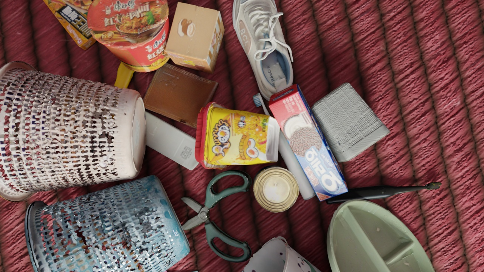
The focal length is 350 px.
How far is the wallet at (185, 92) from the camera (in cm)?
67.0
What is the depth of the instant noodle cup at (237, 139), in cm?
60.6
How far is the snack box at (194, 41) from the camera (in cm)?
64.2
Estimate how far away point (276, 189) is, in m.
0.57
